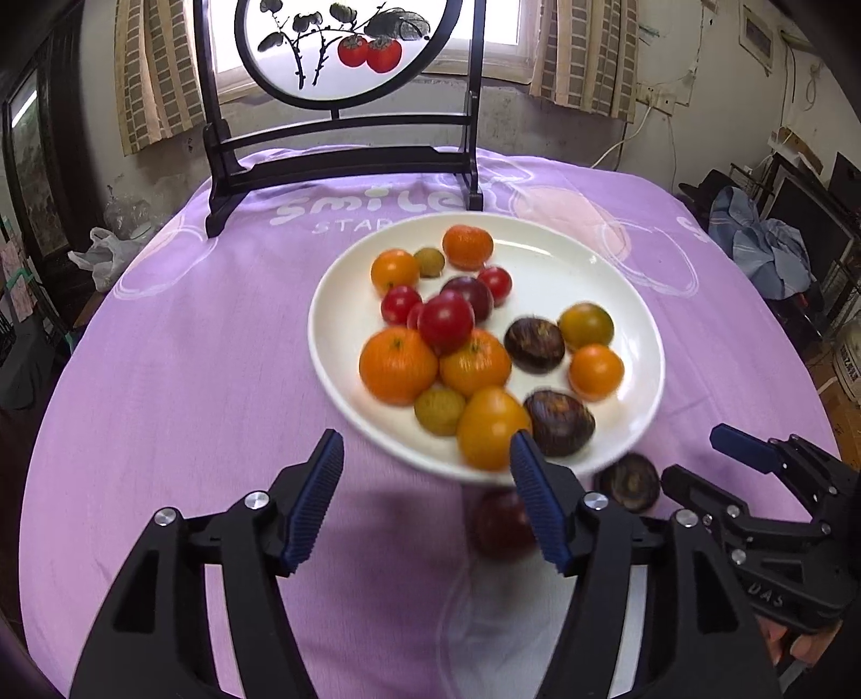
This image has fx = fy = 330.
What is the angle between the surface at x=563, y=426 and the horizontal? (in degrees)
around 9°
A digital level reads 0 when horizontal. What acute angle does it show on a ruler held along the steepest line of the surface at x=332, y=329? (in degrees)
around 51°
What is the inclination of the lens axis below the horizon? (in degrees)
around 52°
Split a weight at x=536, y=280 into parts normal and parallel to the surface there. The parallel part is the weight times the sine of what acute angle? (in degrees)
around 3°
